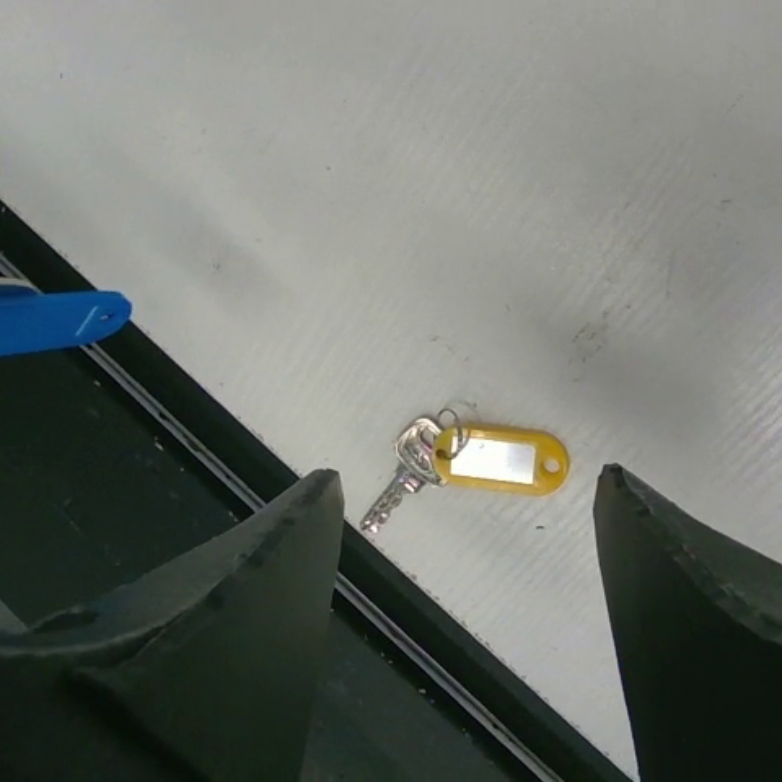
With the camera unmoved, the horizontal direction the yellow tag @ (509, 460) must move in to be centred is left.
To get the yellow tag @ (509, 460) to the position of the key @ (417, 473), move it in camera terms 0.03 meters to the left, 0.01 meters down and 0.01 meters forward.
